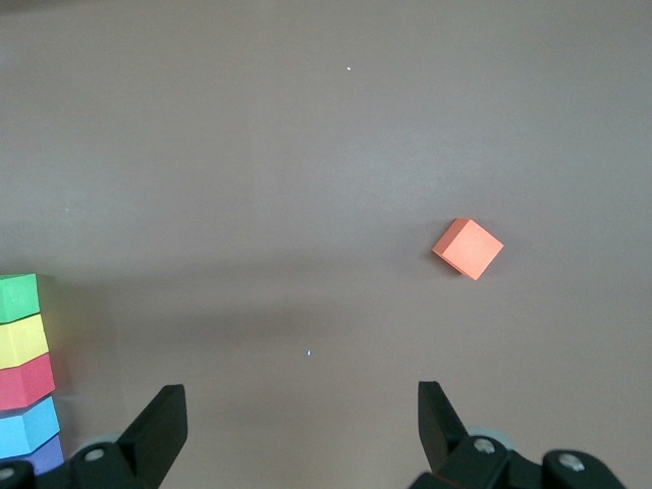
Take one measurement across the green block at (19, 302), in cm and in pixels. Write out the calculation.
Actual size ≈ 6.3 cm
Edges: (19, 275), (19, 318)
Apparent size = 318 - 275 = 43 px
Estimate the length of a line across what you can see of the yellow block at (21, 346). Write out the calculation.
Actual size ≈ 6.2 cm
Edges: (14, 322), (26, 362)
Apparent size = sqrt((26 - 14)^2 + (362 - 322)^2) = 42 px
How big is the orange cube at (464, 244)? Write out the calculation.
Actual size ≈ 7.1 cm
Edges: (447, 231), (488, 263)
Apparent size = sqrt((488 - 447)^2 + (263 - 231)^2) = 52 px
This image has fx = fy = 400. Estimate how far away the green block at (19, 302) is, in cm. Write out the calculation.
Distance from the camera = focal length * actual size / apparent size = 400 * 6.3 / 43 = 58.6 cm
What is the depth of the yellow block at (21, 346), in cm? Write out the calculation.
Distance from the camera = focal length * actual size / apparent size = 400 * 6.2 / 42 = 59.0 cm
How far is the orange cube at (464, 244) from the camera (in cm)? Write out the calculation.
Distance from the camera = focal length * actual size / apparent size = 400 * 7.1 / 52 = 54.6 cm
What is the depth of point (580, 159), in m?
0.571
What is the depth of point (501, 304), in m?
0.594
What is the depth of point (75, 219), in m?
0.600
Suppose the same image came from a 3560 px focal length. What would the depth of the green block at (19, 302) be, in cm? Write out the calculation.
Distance from the camera = focal length * actual size / apparent size = 3560 * 6.3 / 43 = 521.6 cm
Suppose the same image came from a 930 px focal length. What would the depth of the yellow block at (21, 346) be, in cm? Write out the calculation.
Distance from the camera = focal length * actual size / apparent size = 930 * 6.2 / 42 = 137.3 cm
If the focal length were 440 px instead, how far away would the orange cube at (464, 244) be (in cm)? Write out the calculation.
Distance from the camera = focal length * actual size / apparent size = 440 * 7.1 / 52 = 60.1 cm
